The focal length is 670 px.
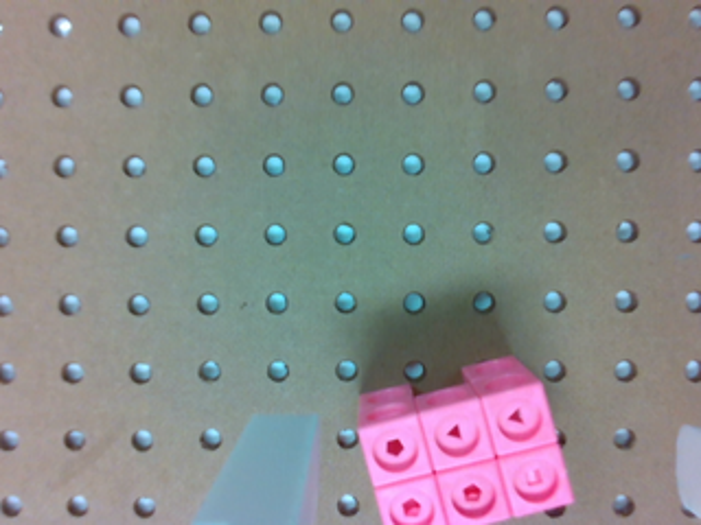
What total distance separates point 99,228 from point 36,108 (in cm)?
4.9

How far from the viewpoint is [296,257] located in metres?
0.245

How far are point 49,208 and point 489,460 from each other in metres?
0.176

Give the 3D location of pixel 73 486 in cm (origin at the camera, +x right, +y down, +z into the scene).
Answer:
(-10.4, 8.4, 25.2)

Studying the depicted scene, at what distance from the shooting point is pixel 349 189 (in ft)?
0.797

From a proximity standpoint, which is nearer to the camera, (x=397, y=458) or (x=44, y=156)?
(x=397, y=458)

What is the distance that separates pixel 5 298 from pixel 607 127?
0.226 meters

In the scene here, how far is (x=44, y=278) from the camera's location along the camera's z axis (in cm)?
24.8

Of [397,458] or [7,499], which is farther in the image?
[7,499]

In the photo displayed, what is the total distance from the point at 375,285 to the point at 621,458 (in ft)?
0.359

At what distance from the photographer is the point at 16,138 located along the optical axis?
9.64 inches

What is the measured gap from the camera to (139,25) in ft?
0.793

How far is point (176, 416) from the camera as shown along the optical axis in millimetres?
249

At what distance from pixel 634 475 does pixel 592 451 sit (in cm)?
1.8

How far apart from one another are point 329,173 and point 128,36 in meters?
0.087

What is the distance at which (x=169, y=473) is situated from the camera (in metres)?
0.251

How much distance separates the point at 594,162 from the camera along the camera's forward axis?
241 mm

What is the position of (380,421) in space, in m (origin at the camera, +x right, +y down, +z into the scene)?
(0.009, 0.050, 0.211)

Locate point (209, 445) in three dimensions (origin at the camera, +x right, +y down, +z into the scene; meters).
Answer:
(-0.053, 0.069, 0.252)

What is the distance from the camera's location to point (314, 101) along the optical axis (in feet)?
0.792

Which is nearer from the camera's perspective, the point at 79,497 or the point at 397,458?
the point at 397,458
